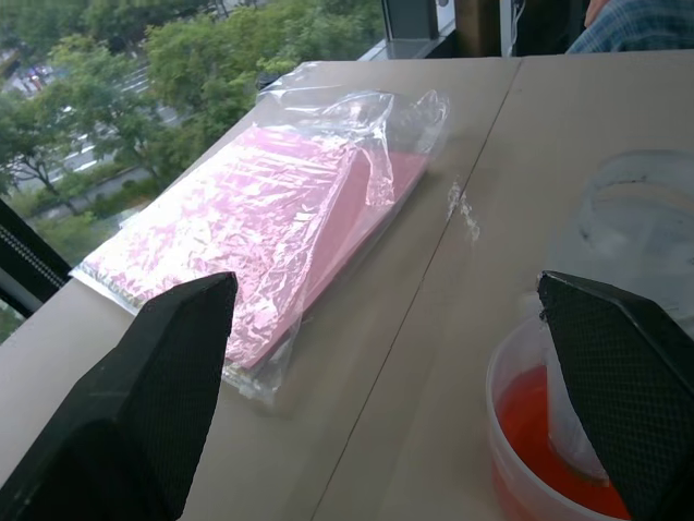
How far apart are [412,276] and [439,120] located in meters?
0.189

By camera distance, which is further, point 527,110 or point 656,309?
point 527,110

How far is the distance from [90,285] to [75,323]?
3.7 cm

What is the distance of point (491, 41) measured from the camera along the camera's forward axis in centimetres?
105.9

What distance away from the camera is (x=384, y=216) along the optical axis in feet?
1.229

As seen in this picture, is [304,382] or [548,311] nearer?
[548,311]

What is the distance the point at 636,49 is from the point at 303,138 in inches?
17.28

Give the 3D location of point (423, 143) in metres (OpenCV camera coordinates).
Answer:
(0.076, -0.116, 0.429)

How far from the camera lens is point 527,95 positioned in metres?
0.467

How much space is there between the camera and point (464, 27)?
1035mm

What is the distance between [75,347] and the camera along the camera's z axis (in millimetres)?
376

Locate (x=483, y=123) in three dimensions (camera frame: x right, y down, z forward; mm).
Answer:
(143, -143, 451)

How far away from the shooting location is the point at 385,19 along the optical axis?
3.255 feet

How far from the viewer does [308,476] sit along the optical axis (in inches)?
10.21

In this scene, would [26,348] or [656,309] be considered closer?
[656,309]

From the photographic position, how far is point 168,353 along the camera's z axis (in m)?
0.068

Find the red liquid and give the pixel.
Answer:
(533, 436)

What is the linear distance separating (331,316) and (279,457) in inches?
4.19
